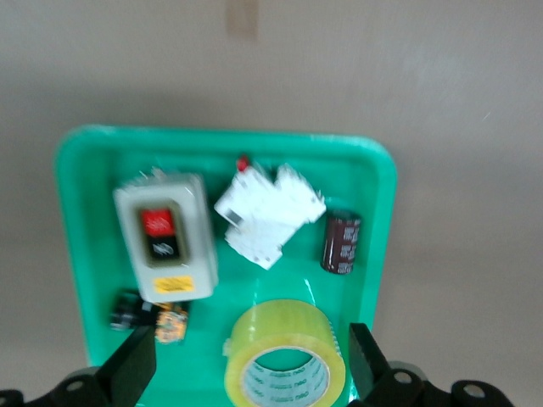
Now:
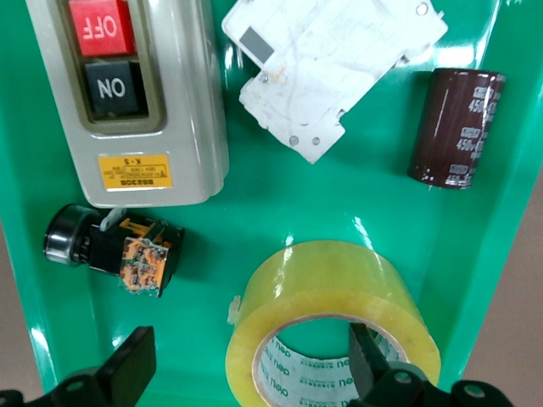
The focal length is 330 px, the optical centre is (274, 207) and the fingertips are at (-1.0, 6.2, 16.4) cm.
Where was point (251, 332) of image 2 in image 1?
[239, 361]
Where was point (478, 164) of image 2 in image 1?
[354, 260]
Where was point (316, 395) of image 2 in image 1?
[280, 394]
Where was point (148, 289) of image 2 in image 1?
[174, 341]
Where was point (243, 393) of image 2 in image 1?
[235, 397]
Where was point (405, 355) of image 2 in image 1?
[326, 365]
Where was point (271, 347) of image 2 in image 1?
[251, 367]
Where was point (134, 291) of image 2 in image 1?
[165, 343]
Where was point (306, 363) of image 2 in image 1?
[273, 374]
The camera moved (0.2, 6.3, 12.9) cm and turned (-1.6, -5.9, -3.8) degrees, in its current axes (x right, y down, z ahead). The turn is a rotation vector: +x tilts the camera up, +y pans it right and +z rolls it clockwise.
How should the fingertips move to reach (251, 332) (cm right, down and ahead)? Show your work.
Match in image 1: (239, 361)
Lens distortion: small, but there's too little parallax to triangulate reliably
Depth by eye ≈ 16.3 cm
Right of the camera = (x - centre x) * depth / focal length = (251 - 274) * 16.3 / 330 = -1.1 cm
Down from the camera = (y - centre y) * depth / focal length = (332 - 207) * 16.3 / 330 = 6.2 cm
From the fingertips = (right, down, depth) - fingertips = (-1.1, 6.2, 16.3) - (-1.0, 6.2, 16.4) = (-0.1, 0.0, -0.1) cm
Would the fingertips close on that exact spot? yes
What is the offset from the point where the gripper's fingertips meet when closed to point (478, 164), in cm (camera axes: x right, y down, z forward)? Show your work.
Match in image 1: (354, 260)
Lens distortion: small
Corrected for the turn = (354, 260) rotated by (1.6, 5.9, 3.8) degrees = (387, 259)
Shift in y = 259 - 164 = 95 px
Pixels from centre = 259 - 207 = 52 px
Depth = (focal length * move down - pixels from centre * move ahead) / shift = (330 * 6.3 - 52 * 12.9) / 95 = (2079 - 670.8) / 95 = 1408.2 / 95 = 14.8 cm
Right of the camera = (x - centre x) * depth / focal length = (478 - 274) * 14.8 / 330 = 9.1 cm
Down from the camera = (y - centre y) * depth / focal length = (164 - 207) * 14.8 / 330 = -1.9 cm
From the fingertips = (right, down, depth) - fingertips = (9.1, -1.9, 14.8) - (-1.0, 6.2, 16.4) = (10.1, -8.1, -1.6) cm
Would the fingertips close on that exact spot? no
